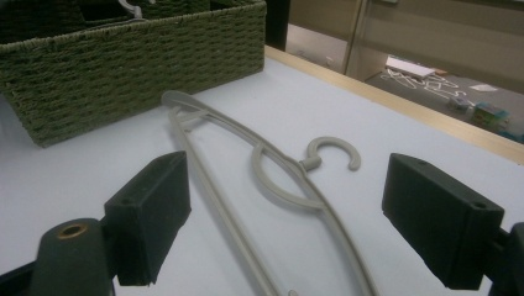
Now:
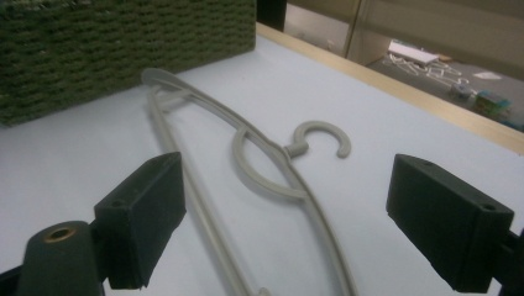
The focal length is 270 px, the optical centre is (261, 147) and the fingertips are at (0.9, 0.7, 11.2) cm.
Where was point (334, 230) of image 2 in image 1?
[351, 237]
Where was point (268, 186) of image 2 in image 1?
[287, 198]
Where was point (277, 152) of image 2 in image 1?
[293, 166]
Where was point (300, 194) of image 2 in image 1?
[318, 204]
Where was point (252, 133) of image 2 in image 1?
[269, 149]
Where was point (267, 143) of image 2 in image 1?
[283, 158]
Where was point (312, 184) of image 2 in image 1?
[328, 195]
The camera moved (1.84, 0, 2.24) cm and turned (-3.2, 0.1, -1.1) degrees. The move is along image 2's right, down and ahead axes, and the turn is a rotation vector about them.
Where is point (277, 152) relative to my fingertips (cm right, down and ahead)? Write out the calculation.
Same point in image 1: (293, 166)
Lens distortion: small
With the camera's turn undone = (293, 166) rotated by (3.2, -0.1, 1.1) degrees = (292, 151)
Disparity in x = 292 − 277 = 15 px
Pixels from centre = 292 − 261 = 31 px
Depth = (focal length × move right − pixels from centre × move ahead) / disparity = (270 × 1.84 − 31 × 2.24) / 15 = (496.8 − 69.44) / 15 = 427.36 / 15 = 28.5 cm
Right of the camera = (x − centre x) × depth / focal length = (277 − 261) × 28.5 / 270 = 1.7 cm
Down from the camera = (y − centre y) × depth / focal length = (152 − 147) × 28.5 / 270 = 0.5 cm
Offset = (right, down, depth) − fingertips = (1.7, 0.5, 28.5) − (0.9, 0.7, 11.2) = (0.8, -0.2, 17.3) cm
Between the fingers? no
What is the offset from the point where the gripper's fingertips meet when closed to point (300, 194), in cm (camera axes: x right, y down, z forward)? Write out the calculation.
Same point in image 1: (318, 204)
Lens distortion: small
With the camera's turn undone = (318, 204) rotated by (3.2, -0.1, 1.1) degrees = (316, 189)
Disparity in x = 316 − 300 = 16 px
Pixels from centre = 316 − 261 = 55 px
Depth = (focal length × move right − pixels from centre × move ahead) / disparity = (270 × 1.84 − 55 × 2.24) / 16 = (496.8 − 123.2) / 16 = 373.6 / 16 = 23.4 cm
Right of the camera = (x − centre x) × depth / focal length = (300 − 261) × 23.4 / 270 = 3.4 cm
Down from the camera = (y − centre y) × depth / focal length = (194 − 147) × 23.4 / 270 = 4.1 cm
Offset = (right, down, depth) − fingertips = (3.4, 4.1, 23.4) − (0.9, 0.7, 11.2) = (2.5, 3.4, 12.2) cm
Between the fingers? no
